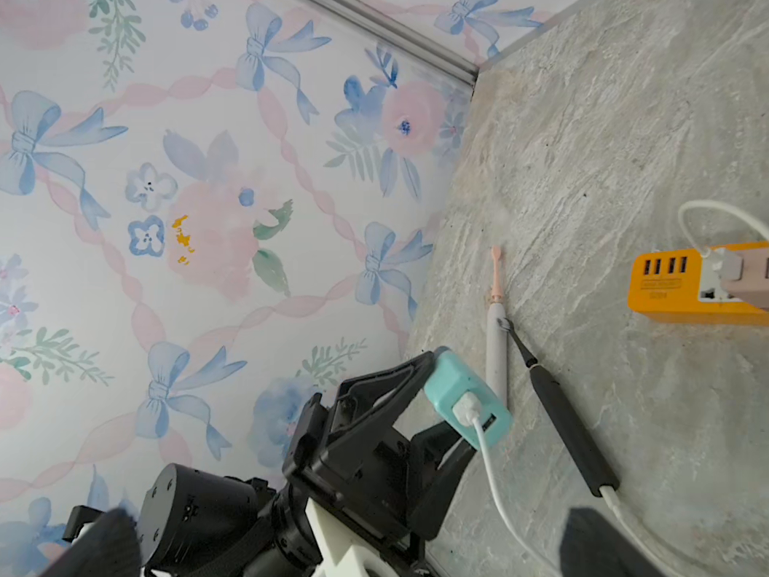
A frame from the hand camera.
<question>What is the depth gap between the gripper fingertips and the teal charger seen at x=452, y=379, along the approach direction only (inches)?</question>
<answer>5.5 inches</answer>
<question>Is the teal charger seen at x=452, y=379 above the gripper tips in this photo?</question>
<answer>yep</answer>
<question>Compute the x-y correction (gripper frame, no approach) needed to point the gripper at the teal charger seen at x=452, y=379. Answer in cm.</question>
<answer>right: 4.8 centimeters; down: 8.1 centimeters</answer>
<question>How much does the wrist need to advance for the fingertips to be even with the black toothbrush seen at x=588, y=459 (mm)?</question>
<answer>246 millimeters</answer>
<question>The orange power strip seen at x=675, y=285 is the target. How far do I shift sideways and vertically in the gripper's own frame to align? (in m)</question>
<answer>right: 0.250 meters; down: 0.106 meters</answer>
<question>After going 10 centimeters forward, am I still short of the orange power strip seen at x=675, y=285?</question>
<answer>yep</answer>
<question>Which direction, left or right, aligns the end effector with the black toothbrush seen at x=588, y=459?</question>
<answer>right</answer>
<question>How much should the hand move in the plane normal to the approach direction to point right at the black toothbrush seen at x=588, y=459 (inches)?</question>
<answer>right: 7.8 inches; down: 9.9 inches</answer>
